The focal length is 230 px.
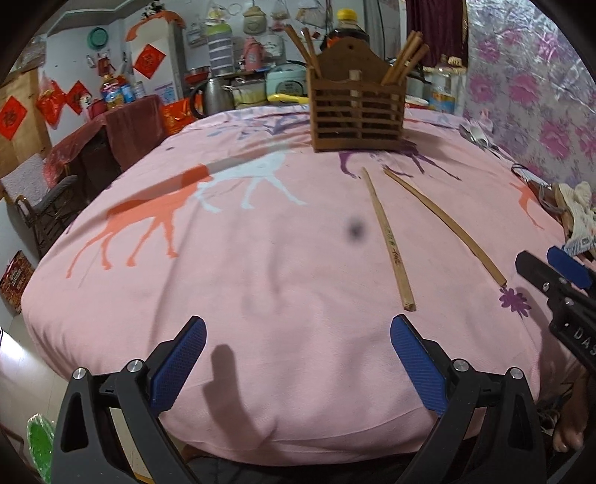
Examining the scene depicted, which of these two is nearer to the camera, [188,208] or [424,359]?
[424,359]

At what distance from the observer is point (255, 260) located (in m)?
0.168

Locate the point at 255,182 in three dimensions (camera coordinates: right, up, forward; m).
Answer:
(-0.052, 0.085, 0.262)

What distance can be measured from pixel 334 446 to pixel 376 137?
1.219 ft

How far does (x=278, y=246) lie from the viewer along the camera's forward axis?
17.8 cm

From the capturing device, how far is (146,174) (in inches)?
13.24

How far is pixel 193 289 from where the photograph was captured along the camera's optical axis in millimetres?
150

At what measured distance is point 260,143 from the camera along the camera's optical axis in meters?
0.362

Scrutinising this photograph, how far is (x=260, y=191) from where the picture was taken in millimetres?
244

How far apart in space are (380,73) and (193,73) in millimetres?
2098

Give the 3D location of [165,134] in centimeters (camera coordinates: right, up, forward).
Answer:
(-124.6, 111.6, 166.3)

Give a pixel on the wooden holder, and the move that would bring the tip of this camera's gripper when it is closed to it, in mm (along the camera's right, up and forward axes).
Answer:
[359, 111], offset (88, 242, 149)

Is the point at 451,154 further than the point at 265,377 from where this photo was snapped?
Yes

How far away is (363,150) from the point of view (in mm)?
317

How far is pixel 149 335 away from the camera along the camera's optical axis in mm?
121

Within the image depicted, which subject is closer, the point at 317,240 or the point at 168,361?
the point at 168,361

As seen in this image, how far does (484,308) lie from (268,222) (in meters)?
0.190

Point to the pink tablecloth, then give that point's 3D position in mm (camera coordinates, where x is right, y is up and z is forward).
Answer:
(260, 279), at (-26, -18, 154)

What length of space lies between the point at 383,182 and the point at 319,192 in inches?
3.13
